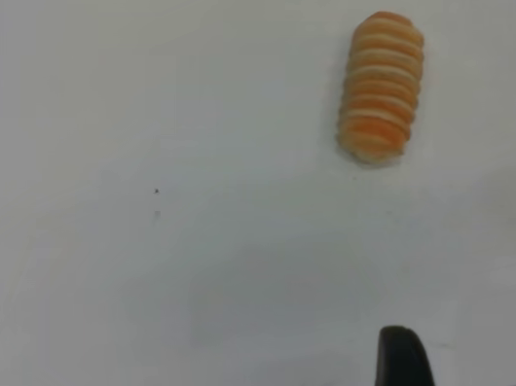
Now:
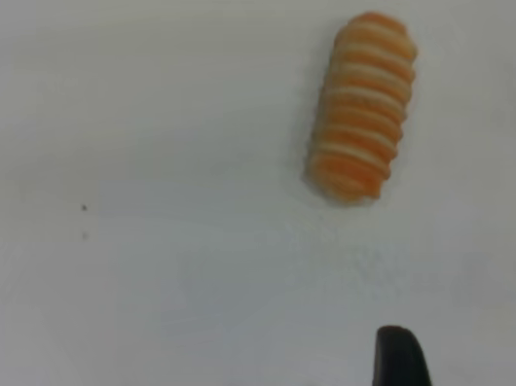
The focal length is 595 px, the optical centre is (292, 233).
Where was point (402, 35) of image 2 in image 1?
[408, 26]
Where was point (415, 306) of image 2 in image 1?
[445, 242]
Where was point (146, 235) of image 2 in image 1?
[215, 206]
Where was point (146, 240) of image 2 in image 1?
[216, 209]
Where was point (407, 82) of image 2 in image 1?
[417, 60]
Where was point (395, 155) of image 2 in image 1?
[414, 118]
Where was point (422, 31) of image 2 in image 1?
[428, 39]
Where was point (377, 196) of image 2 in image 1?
[401, 152]
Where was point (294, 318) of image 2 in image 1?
[342, 258]
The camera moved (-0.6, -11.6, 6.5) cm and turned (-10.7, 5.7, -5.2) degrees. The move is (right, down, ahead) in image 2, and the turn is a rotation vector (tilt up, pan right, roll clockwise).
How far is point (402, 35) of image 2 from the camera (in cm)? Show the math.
Match in image 1: (408, 26)
Lens distortion: small
With the camera's turn undone = (408, 26) rotated by (10.7, -5.7, 5.2) degrees = (379, -94)
Disparity in y = -94 − 35 = -129 px
Pixels from centre = -94 − 233 = -327 px
Depth = (focal length × move down − pixels from centre × move ahead) / disparity = (595 × (-11.6) − (-327) × 6.5) / (-129) = (-6902 − (-2125.5)) / (-129) = -4776.5 / (-129) = 37.0 cm
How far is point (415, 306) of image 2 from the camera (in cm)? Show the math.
Match in image 1: (445, 242)
Lens distortion: small
With the camera's turn undone = (445, 242) rotated by (10.7, -5.7, 5.2) degrees = (388, 142)
Disparity in y = 142 − 306 = -164 px
Pixels from centre = 142 − 233 = -91 px
Depth = (focal length × move down − pixels from centre × move ahead) / disparity = (595 × (-11.6) − (-91) × 6.5) / (-164) = (-6902 − (-591.5)) / (-164) = -6310.5 / (-164) = 38.5 cm
